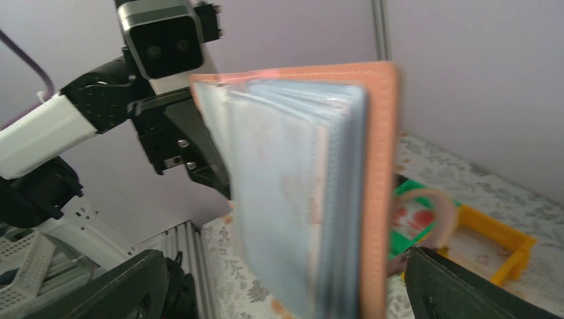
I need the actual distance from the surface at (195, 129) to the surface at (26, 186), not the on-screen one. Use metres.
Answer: 0.351m
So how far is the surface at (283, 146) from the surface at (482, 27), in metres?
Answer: 0.660m
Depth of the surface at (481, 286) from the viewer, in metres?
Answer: 0.064m
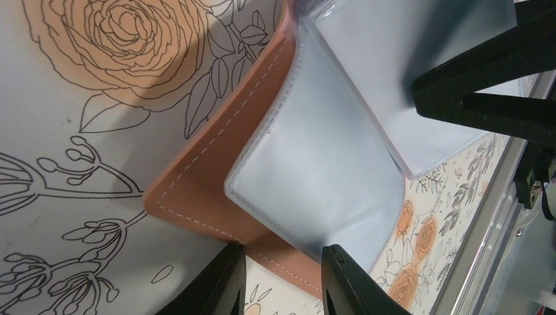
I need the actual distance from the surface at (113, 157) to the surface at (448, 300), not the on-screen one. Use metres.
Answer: 0.278m
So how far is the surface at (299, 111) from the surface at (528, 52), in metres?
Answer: 0.060m
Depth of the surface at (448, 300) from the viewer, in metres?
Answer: 0.238m
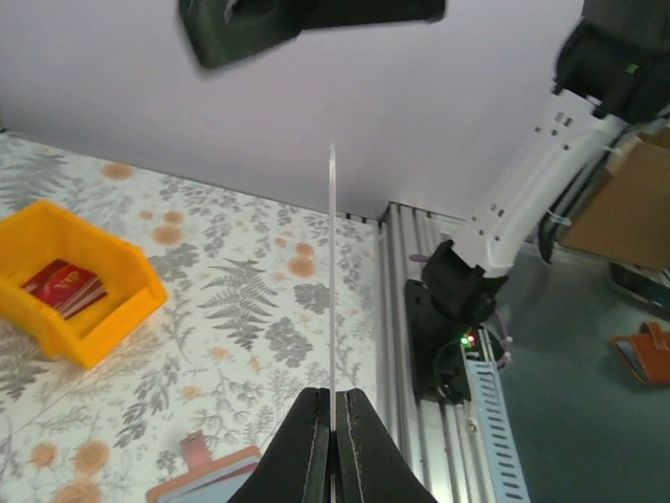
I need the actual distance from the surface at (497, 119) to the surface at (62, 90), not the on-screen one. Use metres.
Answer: 0.722m
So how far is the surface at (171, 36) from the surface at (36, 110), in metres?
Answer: 0.287m
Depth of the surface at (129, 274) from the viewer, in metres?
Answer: 0.509m
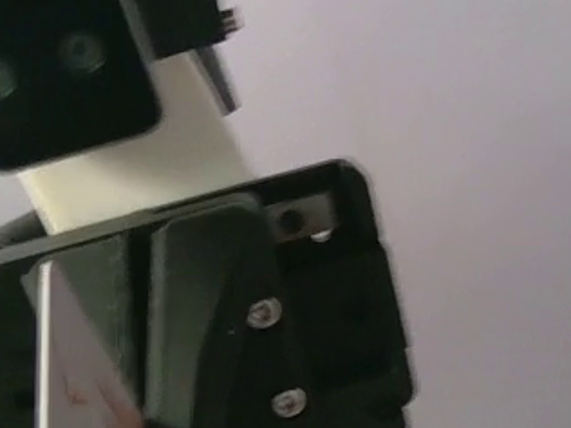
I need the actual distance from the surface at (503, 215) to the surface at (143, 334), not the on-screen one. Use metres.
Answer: 0.665m
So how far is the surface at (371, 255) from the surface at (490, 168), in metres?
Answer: 0.591m
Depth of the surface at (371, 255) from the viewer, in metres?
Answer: 0.185m
